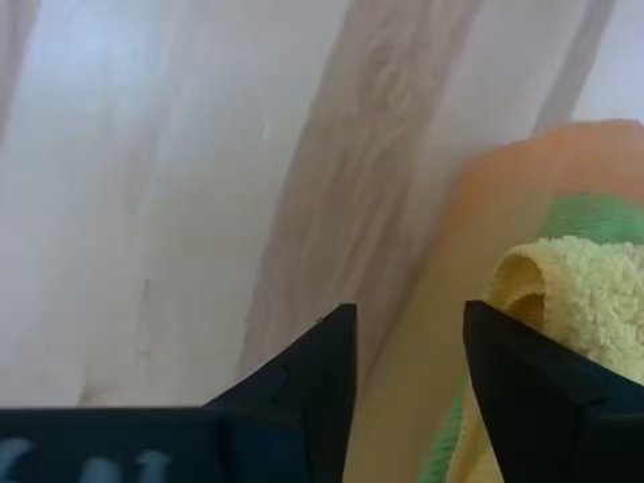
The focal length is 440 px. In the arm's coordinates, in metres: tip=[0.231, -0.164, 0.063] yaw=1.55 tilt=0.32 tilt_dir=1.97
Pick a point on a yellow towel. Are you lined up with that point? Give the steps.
Yellow towel: pixel (633, 315)
Where the gripper would land: (343, 256)
Gap right in the picture ~ 0.037 m
Gap up in the picture ~ 0.010 m (measured in the arm's xy plane; from this camera angle, the point appears below the landing spot)
Picture right, in the arm's axes = (cos(yaw), sin(yaw)) = (cos(1.55), sin(1.55)) = (0.021, 1.000)
Picture up, in the arm's axes = (-sin(yaw), cos(yaw)) = (-1.000, 0.021)
Move = gap right * picture right + gap up * picture up = 0.037 * (0.021, 1.000) + 0.010 * (-1.000, 0.021) = (-0.009, 0.037) m
Goal = tip + move = (0.231, -0.164) + (-0.009, 0.037) = (0.222, -0.127) m
Distance to move = sqrt((-0.009)**2 + 0.037**2) = 0.038 m
Lined up (within 0.02 m)? 0.038 >= 0.02, so no
